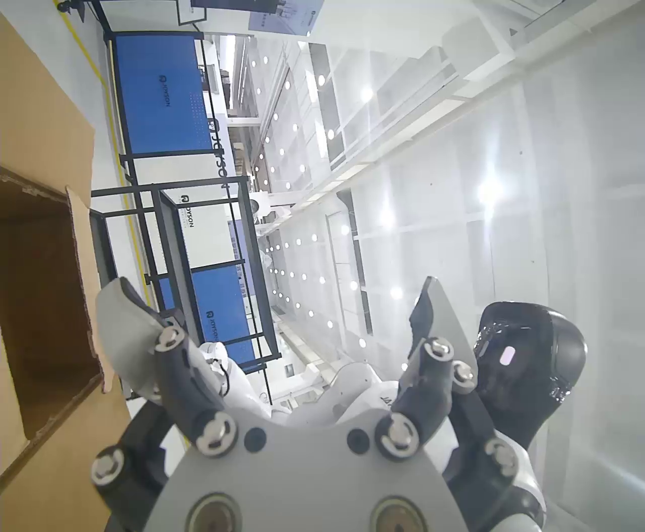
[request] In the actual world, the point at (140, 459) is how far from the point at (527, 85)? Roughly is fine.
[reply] Roughly 4.5m in a straight line.
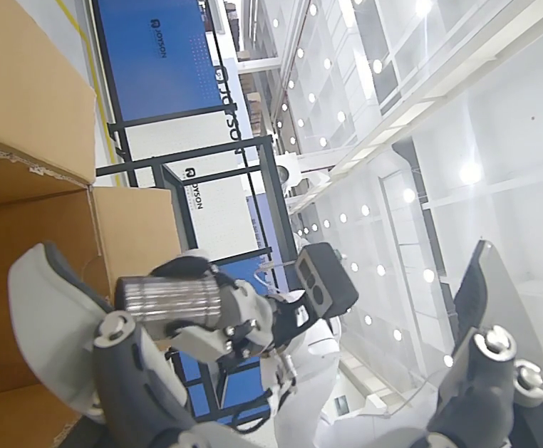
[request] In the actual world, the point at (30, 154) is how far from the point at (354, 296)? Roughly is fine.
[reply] Roughly 0.3m in a straight line.
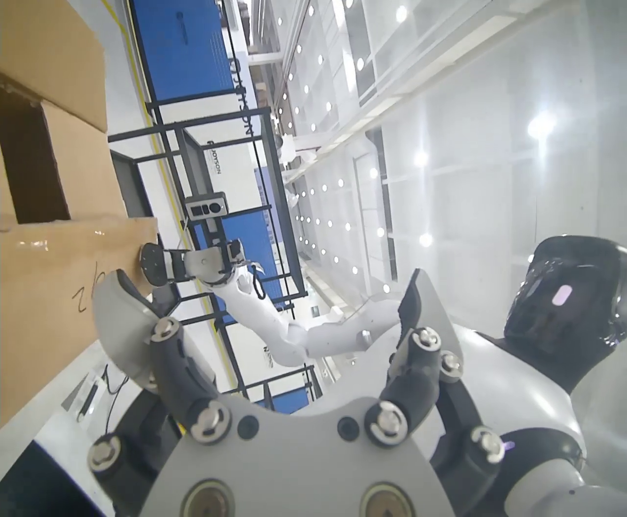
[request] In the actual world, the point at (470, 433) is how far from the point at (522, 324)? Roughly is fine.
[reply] Roughly 0.5m in a straight line.
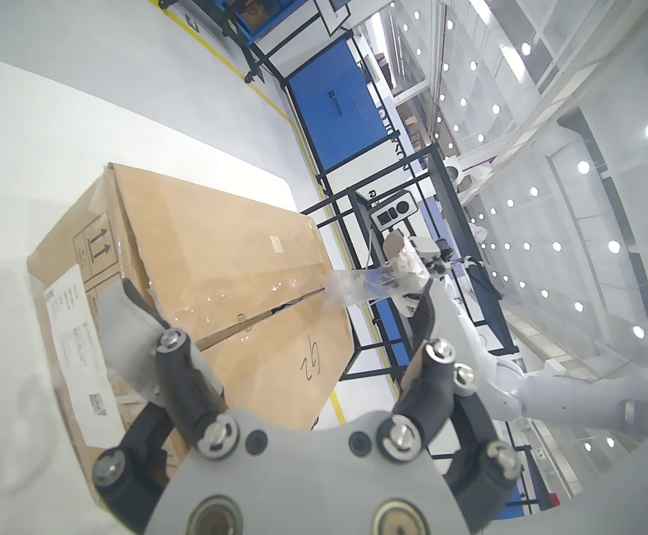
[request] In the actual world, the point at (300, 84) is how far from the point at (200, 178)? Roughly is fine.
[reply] Roughly 3.8m in a straight line.
